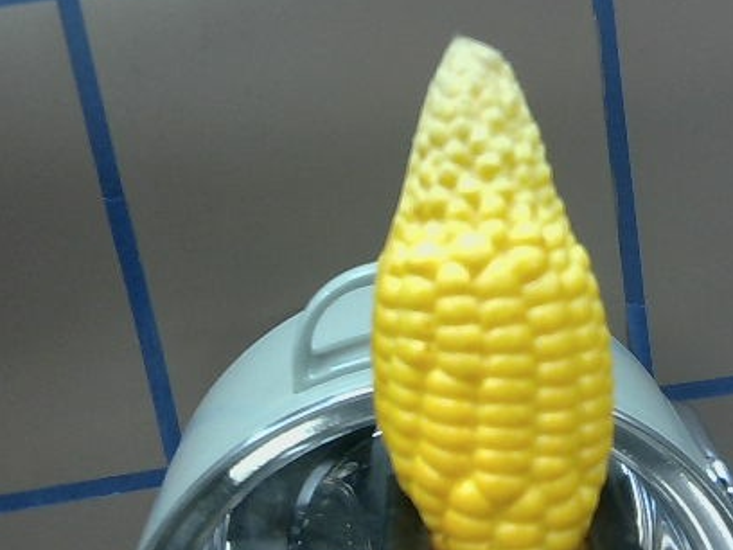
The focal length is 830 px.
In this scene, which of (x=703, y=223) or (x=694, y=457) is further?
(x=703, y=223)

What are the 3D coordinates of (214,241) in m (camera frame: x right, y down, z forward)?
(-0.072, -0.016, 0.402)

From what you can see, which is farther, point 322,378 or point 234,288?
point 234,288

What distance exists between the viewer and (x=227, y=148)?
39.0cm

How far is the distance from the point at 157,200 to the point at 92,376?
3.71 inches

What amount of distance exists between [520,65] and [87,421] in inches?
10.72

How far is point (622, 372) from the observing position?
1.080 ft

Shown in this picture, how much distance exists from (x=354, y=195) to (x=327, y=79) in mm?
55

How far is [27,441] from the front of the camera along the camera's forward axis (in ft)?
1.412

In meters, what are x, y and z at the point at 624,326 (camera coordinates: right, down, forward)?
(0.129, 0.026, 0.409)

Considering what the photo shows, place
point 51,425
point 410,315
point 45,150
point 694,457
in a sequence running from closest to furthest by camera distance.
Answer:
point 410,315 < point 694,457 < point 45,150 < point 51,425

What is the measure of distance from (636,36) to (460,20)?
0.083 m

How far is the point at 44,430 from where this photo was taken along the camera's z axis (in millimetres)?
429

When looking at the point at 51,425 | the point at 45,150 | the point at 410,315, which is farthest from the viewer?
the point at 51,425

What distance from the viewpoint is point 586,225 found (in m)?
0.396

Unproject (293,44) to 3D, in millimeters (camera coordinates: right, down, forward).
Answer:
(-33, -105, 377)

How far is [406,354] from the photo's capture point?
0.436ft

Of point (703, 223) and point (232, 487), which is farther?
point (703, 223)

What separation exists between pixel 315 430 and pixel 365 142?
157mm

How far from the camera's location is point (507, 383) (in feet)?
0.420

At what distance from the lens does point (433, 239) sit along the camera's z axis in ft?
0.423

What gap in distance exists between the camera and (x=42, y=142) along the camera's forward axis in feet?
1.285

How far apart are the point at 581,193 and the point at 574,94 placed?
48 millimetres
